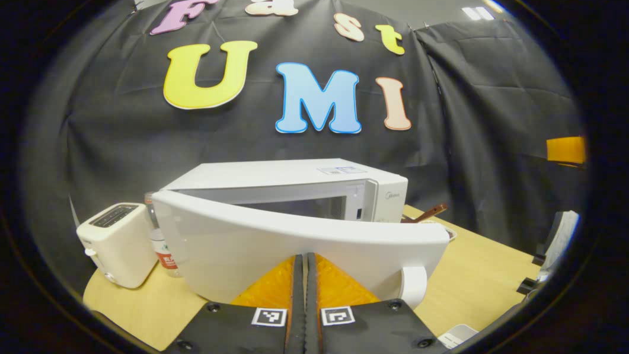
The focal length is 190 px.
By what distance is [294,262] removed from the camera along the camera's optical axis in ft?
0.437

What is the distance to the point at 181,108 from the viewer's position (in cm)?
48.9

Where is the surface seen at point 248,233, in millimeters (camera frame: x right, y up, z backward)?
(-60, -59, -158)

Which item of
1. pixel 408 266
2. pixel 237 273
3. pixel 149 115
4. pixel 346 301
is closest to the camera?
pixel 346 301

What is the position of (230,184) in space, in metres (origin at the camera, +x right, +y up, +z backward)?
(-0.134, -0.014, -0.282)

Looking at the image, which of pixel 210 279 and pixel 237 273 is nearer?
pixel 237 273

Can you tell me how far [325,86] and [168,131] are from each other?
2.116 feet

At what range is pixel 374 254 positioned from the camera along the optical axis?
0.459ft

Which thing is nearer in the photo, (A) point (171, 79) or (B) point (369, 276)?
(B) point (369, 276)

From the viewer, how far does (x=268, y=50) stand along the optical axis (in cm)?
58.4

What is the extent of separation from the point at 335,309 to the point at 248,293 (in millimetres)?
52

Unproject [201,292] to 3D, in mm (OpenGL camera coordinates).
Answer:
(-200, -244, -237)

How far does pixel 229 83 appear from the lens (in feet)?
1.783

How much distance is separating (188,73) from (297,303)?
2.516 feet

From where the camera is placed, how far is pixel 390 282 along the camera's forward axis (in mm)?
144

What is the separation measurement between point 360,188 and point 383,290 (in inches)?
8.99

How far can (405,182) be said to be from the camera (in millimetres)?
352

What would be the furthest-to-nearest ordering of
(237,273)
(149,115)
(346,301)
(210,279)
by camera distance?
(149,115) > (210,279) > (237,273) > (346,301)

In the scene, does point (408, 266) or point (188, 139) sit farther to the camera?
point (188, 139)

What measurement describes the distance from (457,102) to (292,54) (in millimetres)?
1002

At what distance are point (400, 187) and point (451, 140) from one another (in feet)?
3.026

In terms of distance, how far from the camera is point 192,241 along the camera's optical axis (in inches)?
7.15

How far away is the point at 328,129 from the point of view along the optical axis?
0.741 m
